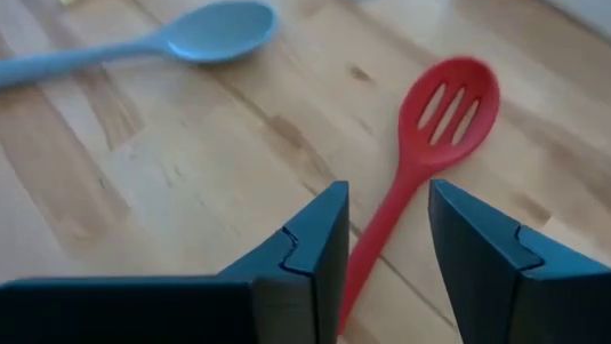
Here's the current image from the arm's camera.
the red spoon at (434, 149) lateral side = right
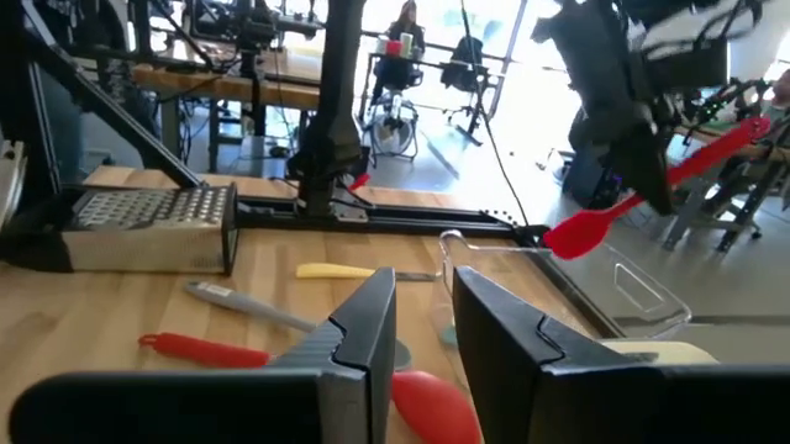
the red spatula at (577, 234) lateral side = right
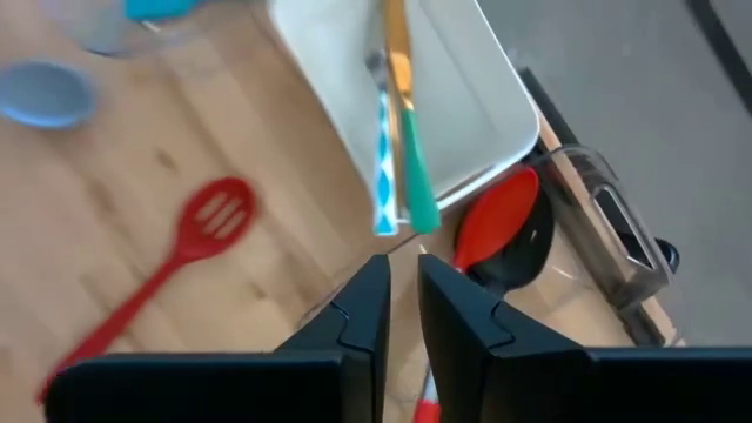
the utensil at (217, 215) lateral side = left
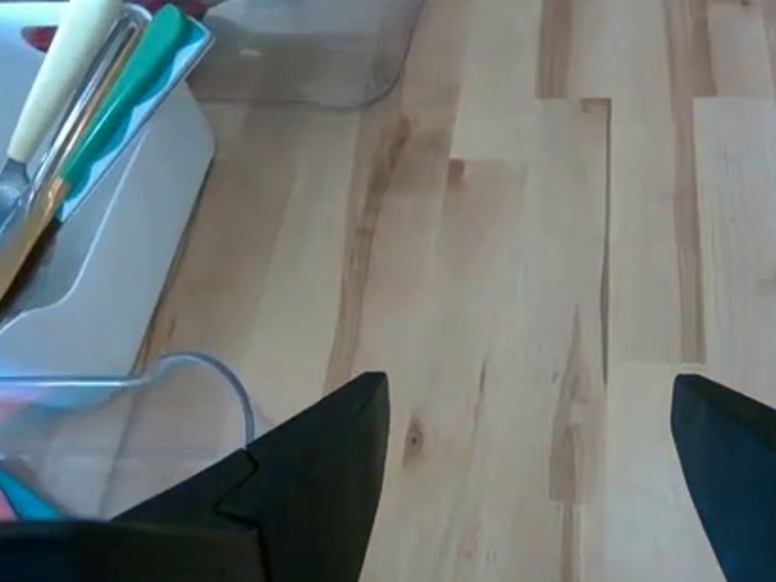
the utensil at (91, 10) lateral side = left
